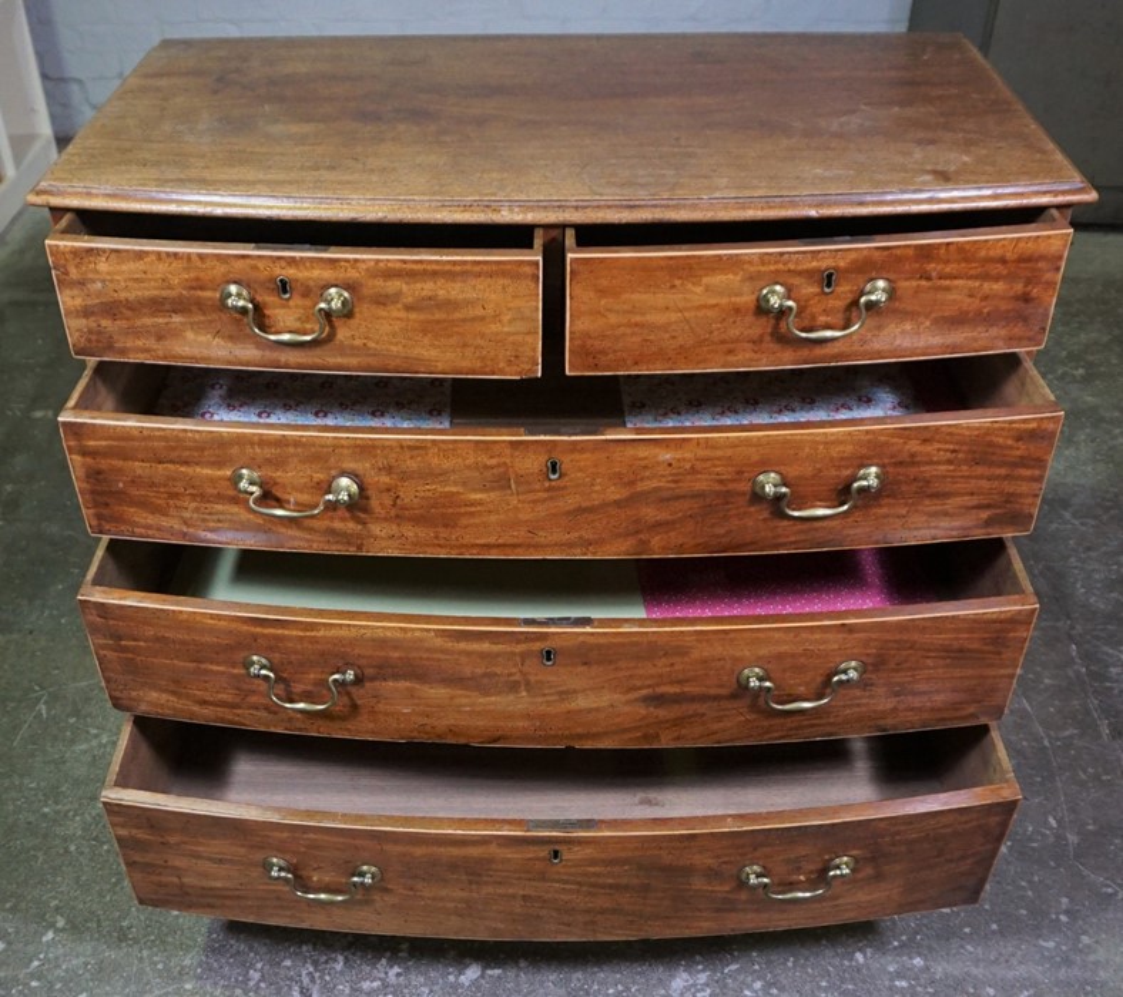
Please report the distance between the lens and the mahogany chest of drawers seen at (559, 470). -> 193 centimetres
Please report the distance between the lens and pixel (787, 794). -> 222 centimetres
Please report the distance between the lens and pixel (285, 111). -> 205 centimetres
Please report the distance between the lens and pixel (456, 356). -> 190 centimetres
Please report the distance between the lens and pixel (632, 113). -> 205 centimetres
